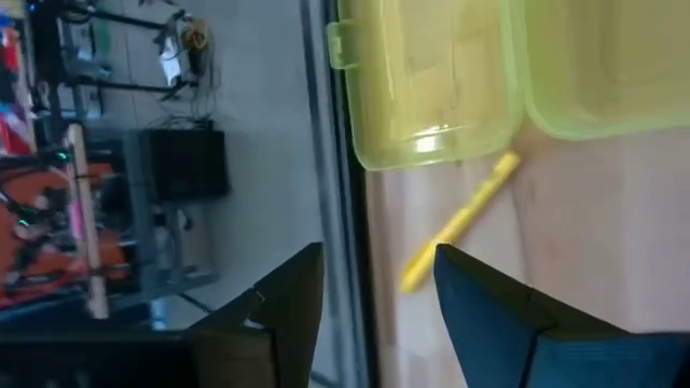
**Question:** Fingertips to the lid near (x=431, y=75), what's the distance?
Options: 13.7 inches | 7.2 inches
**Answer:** 7.2 inches

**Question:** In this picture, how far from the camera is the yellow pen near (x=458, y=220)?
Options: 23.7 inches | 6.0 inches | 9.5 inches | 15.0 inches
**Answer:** 9.5 inches

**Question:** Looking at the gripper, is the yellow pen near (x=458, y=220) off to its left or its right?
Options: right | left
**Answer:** right

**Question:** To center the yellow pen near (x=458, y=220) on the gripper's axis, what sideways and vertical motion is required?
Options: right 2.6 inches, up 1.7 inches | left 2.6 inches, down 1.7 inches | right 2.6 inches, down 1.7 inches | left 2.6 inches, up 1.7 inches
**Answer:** right 2.6 inches, down 1.7 inches

